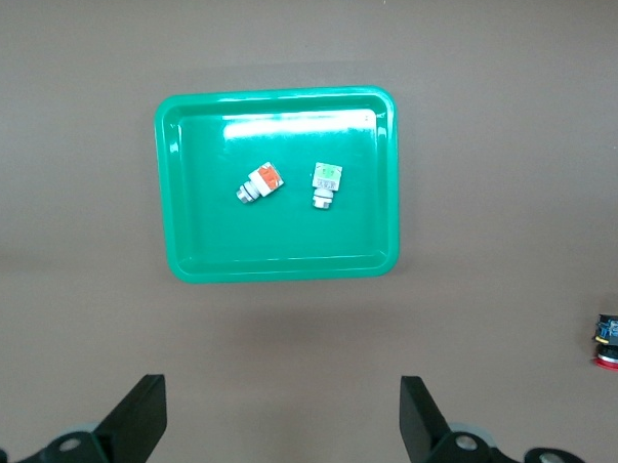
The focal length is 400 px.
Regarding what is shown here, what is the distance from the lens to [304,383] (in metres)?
0.617

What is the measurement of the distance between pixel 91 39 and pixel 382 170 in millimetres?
448

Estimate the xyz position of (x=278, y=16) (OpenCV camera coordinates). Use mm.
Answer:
(-42, -296, 547)

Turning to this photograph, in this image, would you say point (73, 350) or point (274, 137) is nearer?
point (274, 137)

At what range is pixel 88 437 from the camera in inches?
4.19

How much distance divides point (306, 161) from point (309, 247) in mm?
126

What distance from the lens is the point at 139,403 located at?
0.417ft

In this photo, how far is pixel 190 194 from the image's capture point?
0.582 metres

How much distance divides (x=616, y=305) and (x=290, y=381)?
509 mm

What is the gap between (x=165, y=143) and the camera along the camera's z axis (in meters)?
0.545

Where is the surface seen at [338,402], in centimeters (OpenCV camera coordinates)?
(4.7, 26.8, 62.0)

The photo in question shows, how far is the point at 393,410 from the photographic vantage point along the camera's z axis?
2.035ft

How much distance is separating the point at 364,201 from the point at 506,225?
21.3 centimetres

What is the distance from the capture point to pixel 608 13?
0.540 metres

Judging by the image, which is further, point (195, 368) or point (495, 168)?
point (195, 368)

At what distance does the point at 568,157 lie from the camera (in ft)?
1.855
